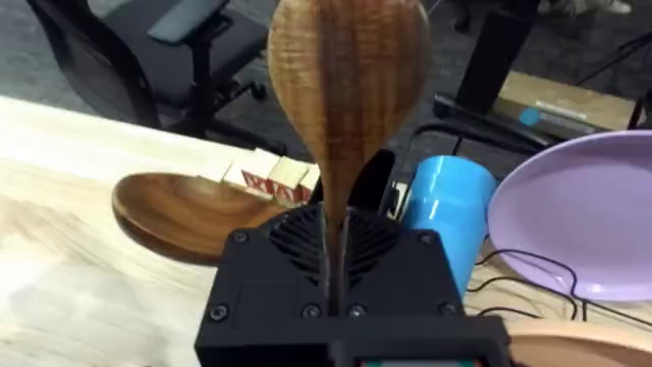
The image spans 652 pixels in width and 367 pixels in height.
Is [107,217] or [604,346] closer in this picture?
[604,346]

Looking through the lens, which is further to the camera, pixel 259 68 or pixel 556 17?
pixel 556 17

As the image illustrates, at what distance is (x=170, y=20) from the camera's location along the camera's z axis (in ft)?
2.833

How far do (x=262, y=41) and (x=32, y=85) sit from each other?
4.461 feet

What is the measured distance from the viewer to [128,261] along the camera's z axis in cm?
37.7

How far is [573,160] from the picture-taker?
10.96 inches

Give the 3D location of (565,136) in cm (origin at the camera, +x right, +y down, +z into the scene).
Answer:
(98.3, -17.6, 155.4)

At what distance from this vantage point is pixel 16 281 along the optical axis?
0.364 metres

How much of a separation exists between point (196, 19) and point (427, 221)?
0.801 metres

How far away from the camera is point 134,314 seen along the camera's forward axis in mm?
348

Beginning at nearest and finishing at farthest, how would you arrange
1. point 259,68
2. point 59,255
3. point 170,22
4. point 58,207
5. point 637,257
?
point 637,257, point 59,255, point 58,207, point 170,22, point 259,68

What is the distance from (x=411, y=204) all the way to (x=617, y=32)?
7.832ft

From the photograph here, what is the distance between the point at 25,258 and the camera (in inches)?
14.86

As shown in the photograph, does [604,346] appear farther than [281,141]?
No

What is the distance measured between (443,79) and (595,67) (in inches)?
30.05

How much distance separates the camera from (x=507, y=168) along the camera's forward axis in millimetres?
1513

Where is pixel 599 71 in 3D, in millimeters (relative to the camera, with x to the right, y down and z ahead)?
(1303, -516, 1802)

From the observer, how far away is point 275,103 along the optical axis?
68.03 inches

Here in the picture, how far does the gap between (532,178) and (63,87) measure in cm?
211.4

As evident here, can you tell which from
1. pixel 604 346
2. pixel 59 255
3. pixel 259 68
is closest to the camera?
pixel 604 346

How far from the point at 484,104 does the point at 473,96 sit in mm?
55

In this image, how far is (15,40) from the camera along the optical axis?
6.532ft

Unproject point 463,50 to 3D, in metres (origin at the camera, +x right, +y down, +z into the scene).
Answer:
(0.686, -0.662, 1.929)
